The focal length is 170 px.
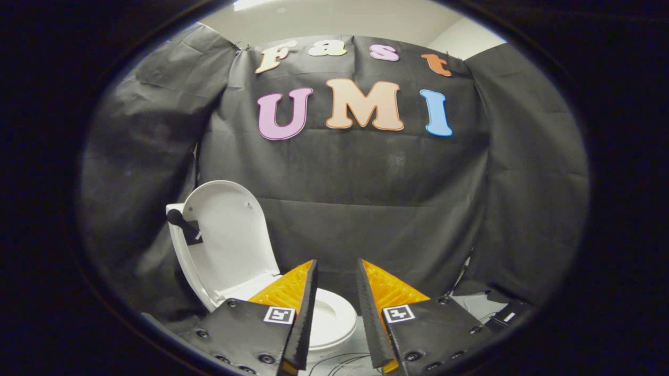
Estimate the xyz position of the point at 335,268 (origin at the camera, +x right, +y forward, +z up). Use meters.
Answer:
(0.001, 0.757, -0.442)

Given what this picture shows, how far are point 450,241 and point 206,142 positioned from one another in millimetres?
1438

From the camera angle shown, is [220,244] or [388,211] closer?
[220,244]

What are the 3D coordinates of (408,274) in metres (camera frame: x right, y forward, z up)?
(0.361, 0.696, -0.482)

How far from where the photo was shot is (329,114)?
28.66 inches

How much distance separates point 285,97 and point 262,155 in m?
0.362

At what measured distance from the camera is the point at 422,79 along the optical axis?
0.661 meters

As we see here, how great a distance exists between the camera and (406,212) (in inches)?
28.80

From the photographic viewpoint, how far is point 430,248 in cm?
69.4

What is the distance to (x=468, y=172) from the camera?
2.263 feet

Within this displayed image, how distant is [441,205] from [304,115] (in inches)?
31.85

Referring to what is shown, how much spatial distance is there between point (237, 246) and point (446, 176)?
926mm

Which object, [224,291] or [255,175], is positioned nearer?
[224,291]

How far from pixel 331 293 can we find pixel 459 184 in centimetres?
78.6

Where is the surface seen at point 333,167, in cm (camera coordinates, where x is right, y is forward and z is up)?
(-0.4, 76.2, 10.2)

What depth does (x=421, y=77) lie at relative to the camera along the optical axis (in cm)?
66.0

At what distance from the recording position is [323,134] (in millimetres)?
751

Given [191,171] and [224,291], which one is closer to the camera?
[224,291]

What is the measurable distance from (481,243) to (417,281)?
44.6 centimetres

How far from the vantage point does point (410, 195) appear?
729mm

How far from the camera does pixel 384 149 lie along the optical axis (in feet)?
2.365
